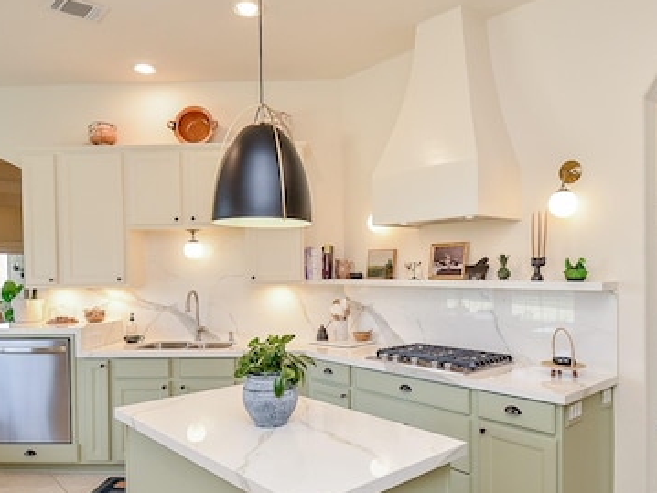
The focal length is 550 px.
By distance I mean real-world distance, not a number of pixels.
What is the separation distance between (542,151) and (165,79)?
3.05 meters

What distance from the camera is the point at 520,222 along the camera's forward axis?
3.35 m

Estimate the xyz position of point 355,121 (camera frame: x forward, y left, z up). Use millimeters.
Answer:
(4511, -226, 984)

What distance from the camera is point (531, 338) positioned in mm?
3232

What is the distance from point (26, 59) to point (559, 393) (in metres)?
4.21

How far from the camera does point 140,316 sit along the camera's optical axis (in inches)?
184

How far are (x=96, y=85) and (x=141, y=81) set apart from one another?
1.34 feet

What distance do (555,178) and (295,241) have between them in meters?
1.97

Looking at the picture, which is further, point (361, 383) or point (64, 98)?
point (64, 98)

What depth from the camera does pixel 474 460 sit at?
2.77 metres

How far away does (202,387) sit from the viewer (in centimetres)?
398

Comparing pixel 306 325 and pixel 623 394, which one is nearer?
pixel 623 394

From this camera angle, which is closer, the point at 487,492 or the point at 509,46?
the point at 487,492

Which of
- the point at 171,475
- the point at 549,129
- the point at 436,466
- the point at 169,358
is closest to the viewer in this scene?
the point at 436,466

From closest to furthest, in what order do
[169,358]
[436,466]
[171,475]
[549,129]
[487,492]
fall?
[436,466] → [171,475] → [487,492] → [549,129] → [169,358]

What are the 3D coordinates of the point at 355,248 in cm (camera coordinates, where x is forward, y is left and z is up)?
(444, -23, -3)

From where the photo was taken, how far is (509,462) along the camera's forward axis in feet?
8.60

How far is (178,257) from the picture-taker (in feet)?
15.4

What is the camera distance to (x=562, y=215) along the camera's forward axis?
3.07m

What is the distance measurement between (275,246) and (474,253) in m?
1.56

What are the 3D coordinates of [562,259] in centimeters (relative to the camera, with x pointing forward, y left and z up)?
(312, -134, -8)

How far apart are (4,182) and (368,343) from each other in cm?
811

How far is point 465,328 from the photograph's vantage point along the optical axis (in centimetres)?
358
